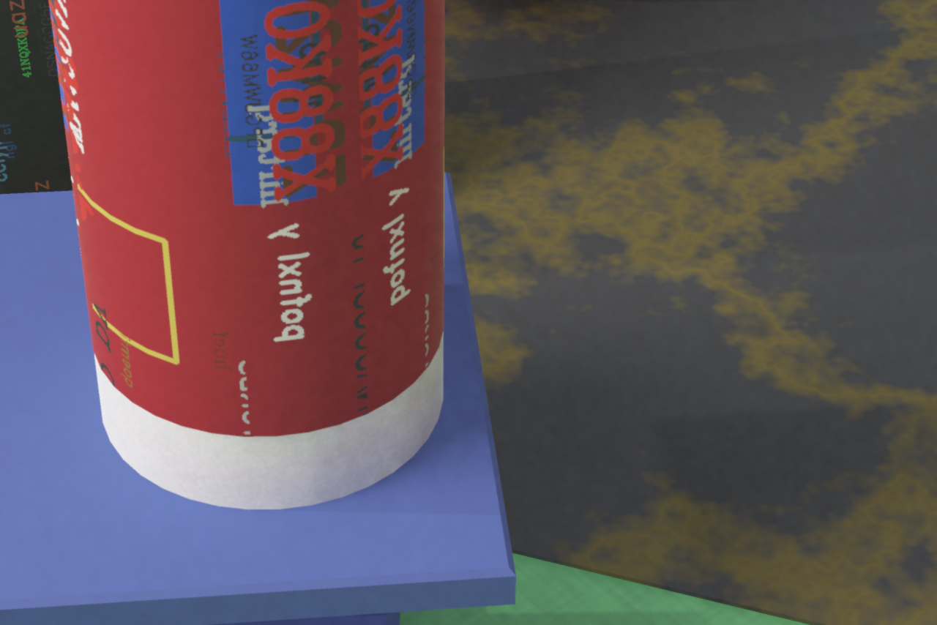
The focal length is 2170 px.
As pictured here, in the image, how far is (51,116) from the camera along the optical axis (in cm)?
45.9

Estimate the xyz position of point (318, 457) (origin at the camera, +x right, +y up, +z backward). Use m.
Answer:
(-0.023, -0.022, -0.328)

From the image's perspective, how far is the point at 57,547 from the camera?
1.069 feet

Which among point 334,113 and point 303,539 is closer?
point 334,113

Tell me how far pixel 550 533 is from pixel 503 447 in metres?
0.026

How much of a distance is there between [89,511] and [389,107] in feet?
0.271

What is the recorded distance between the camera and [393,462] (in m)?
0.338

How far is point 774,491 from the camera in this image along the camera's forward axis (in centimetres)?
42.9

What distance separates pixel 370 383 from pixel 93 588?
5.1 centimetres

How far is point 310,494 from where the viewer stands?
332 millimetres

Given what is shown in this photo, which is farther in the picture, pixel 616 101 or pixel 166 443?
pixel 616 101

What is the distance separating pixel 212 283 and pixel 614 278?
0.190m

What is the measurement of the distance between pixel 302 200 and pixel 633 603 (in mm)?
140

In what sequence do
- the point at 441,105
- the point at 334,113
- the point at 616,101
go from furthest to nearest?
the point at 616,101 → the point at 441,105 → the point at 334,113

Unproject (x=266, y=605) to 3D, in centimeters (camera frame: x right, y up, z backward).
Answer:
(-3.0, -4.4, -32.2)

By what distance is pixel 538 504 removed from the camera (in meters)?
0.426

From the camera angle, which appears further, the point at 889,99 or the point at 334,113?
the point at 889,99

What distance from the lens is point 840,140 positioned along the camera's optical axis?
1.730ft

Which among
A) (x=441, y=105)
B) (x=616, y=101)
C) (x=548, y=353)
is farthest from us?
(x=616, y=101)

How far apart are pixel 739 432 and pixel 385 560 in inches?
5.41

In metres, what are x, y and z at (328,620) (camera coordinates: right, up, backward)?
(-0.025, -0.056, -0.391)

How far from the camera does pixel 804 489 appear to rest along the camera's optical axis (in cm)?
43.0

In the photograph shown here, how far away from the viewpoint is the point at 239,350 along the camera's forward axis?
0.313 meters
